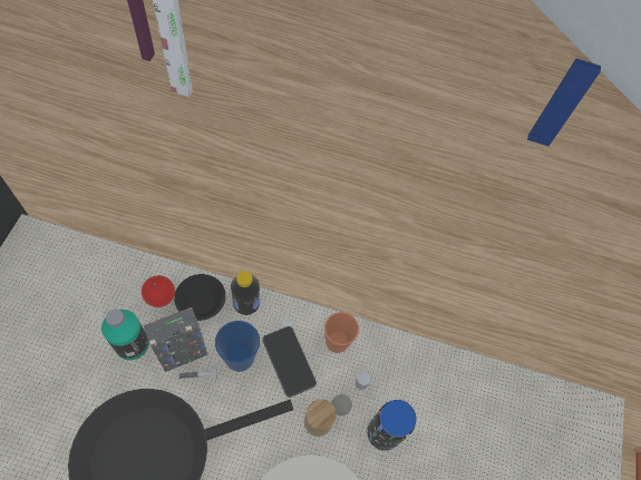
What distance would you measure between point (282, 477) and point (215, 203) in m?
1.54

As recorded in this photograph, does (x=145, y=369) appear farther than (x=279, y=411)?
Yes

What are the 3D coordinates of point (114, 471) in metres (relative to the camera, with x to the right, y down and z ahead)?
(-0.378, 0.427, 1.098)

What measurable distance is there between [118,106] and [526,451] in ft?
7.33

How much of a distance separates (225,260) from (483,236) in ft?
3.57

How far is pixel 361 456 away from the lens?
1.15 m

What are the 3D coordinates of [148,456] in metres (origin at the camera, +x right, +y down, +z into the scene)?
(-0.321, 0.405, 1.115)

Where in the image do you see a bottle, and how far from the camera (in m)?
(245, 293), 1.180 m

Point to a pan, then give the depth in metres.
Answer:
(145, 454), 1.116 metres

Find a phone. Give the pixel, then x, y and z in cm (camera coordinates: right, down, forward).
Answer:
(289, 361), at (-6.4, 25.1, 121.6)

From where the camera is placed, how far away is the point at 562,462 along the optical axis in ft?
3.83

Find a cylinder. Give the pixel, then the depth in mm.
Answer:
(320, 418), 1099 mm

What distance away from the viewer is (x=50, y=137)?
101.00 inches

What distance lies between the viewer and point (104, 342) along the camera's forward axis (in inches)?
47.83

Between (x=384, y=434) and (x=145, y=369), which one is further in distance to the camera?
(x=145, y=369)

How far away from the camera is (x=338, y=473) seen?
1.11m

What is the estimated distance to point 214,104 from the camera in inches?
107.24

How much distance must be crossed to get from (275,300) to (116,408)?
1.237ft

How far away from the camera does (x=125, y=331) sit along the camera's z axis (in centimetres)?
110.0

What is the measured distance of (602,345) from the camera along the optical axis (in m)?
2.31
